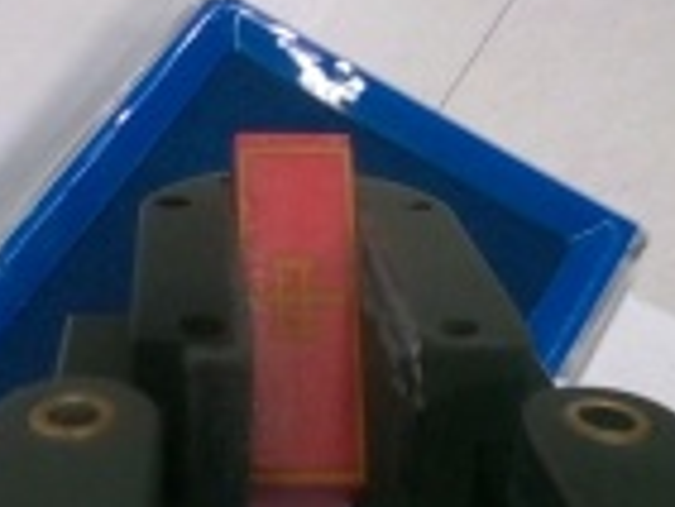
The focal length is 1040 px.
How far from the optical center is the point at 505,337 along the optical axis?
0.087 m

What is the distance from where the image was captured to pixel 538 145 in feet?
0.666

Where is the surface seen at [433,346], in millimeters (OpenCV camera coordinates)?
(7, 8, 84)

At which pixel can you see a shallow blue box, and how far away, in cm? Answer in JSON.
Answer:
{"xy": [543, 275], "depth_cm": 17.3}

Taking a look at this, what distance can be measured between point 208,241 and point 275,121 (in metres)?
0.079

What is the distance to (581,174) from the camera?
7.93 inches

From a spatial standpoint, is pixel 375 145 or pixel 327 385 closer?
pixel 327 385

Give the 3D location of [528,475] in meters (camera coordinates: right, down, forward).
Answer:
(0.014, 0.016, 0.077)

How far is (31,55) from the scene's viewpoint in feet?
0.640

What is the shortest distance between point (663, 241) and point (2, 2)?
13.1 cm

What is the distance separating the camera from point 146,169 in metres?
0.170

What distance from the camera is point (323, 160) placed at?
111 millimetres

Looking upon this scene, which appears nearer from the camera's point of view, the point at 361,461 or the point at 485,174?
the point at 361,461

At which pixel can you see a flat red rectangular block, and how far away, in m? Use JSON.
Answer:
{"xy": [299, 303], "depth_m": 0.103}

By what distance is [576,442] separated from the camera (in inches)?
3.08

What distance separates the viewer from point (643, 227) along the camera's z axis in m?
0.198

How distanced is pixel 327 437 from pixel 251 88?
0.095m
